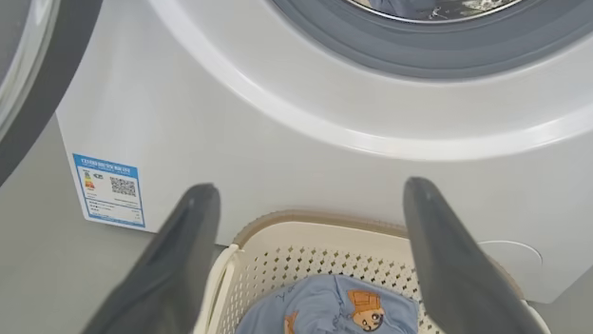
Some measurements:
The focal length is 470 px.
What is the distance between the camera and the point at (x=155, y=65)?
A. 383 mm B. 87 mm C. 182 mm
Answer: A
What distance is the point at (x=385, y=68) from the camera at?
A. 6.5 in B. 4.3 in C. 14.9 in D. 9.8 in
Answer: C
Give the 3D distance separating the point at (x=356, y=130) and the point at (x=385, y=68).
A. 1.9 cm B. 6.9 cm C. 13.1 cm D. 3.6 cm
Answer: B
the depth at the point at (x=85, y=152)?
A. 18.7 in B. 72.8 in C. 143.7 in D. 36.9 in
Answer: A
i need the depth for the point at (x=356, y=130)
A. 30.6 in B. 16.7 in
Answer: B
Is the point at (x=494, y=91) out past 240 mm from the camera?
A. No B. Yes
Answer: B
